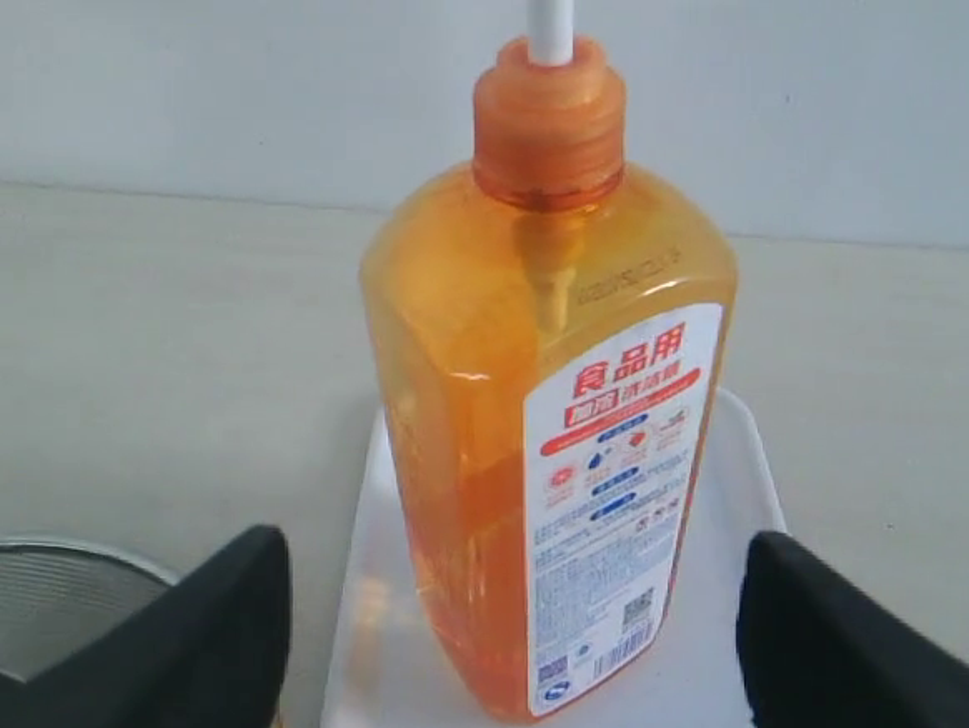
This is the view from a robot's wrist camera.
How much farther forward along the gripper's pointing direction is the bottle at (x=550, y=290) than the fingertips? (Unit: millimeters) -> About 77 mm
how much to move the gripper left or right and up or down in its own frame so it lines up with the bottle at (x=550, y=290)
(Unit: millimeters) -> 6 mm right / 23 mm up
